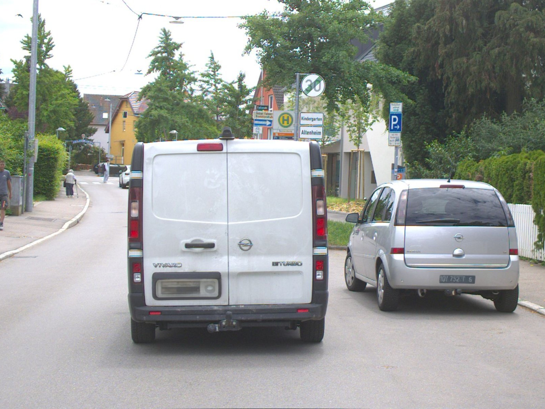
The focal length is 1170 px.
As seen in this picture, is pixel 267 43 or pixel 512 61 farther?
pixel 512 61

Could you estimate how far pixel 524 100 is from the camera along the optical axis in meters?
33.2

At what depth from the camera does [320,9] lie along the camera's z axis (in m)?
28.8

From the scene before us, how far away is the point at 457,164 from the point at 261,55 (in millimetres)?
5901

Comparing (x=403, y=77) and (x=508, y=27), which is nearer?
(x=403, y=77)

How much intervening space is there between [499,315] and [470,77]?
18730 millimetres

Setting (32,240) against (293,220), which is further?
(32,240)

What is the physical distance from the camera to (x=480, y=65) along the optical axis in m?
31.6

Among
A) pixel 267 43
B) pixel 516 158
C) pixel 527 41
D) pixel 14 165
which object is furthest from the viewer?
pixel 14 165

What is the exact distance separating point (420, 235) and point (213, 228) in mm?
4253

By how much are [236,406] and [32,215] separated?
31.5 metres

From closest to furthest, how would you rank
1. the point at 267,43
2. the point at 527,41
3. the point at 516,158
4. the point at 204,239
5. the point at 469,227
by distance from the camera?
1. the point at 204,239
2. the point at 469,227
3. the point at 516,158
4. the point at 267,43
5. the point at 527,41

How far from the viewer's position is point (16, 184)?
32.9 m

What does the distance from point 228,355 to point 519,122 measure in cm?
2011

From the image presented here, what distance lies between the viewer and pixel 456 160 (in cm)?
3029

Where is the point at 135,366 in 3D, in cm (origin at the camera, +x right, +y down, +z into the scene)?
(-117, 138, 1000)

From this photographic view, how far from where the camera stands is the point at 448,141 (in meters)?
31.3

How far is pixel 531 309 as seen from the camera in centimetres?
1484

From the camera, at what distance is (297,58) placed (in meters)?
29.1

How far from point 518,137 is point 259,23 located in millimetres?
6976

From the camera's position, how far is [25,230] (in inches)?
1288

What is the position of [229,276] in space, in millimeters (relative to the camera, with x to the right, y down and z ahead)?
(-371, 618, 10101)

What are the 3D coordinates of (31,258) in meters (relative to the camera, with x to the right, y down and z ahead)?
(-4.82, 1.08, 23.34)
